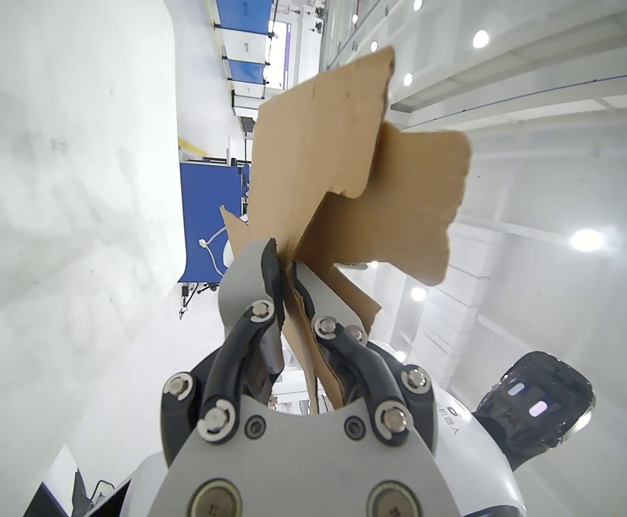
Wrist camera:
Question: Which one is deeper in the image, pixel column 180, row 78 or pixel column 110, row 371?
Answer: pixel column 180, row 78

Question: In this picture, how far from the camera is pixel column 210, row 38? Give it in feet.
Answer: 11.7 feet

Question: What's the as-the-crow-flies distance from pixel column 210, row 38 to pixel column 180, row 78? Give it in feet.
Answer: 6.5 feet

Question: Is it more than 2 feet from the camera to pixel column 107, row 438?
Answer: yes

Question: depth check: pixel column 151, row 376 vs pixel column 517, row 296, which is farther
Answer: pixel column 517, row 296

